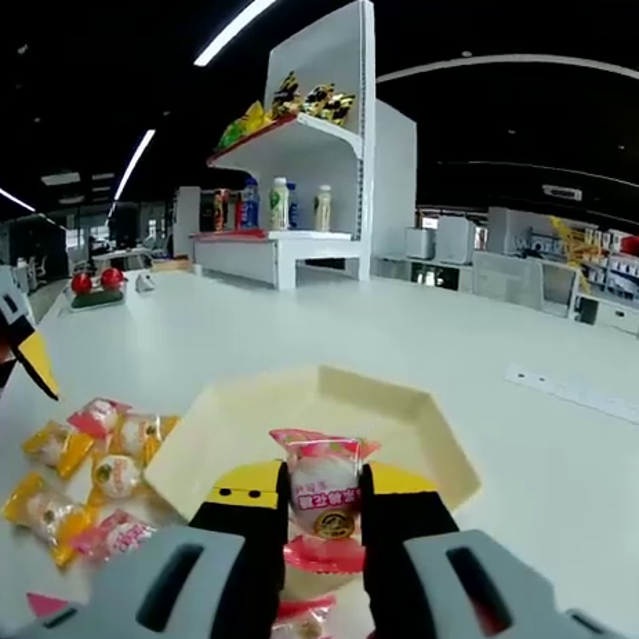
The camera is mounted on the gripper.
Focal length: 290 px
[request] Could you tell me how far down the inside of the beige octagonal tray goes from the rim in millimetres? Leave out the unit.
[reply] 26
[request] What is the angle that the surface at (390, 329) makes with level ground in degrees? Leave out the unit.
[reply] 0
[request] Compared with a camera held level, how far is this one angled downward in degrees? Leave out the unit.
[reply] 17
